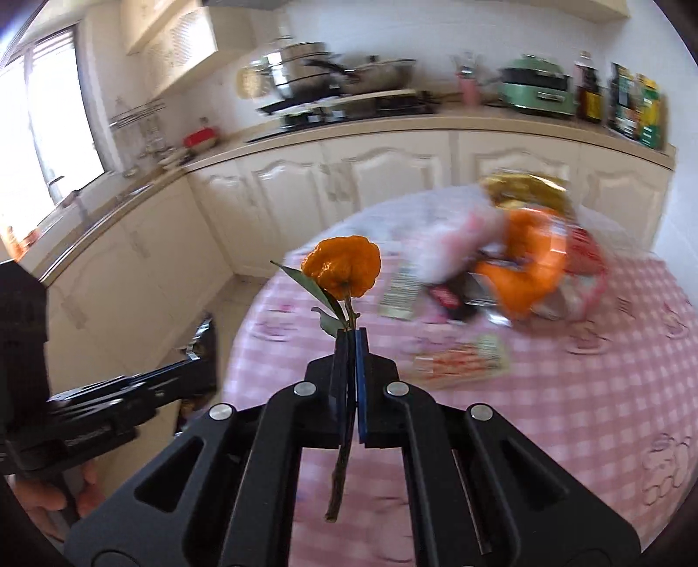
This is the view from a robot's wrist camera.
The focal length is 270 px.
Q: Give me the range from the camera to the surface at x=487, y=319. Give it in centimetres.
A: 21.5 cm.
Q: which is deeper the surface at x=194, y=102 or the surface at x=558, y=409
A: The surface at x=194, y=102.
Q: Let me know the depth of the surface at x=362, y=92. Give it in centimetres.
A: 79.8 cm.
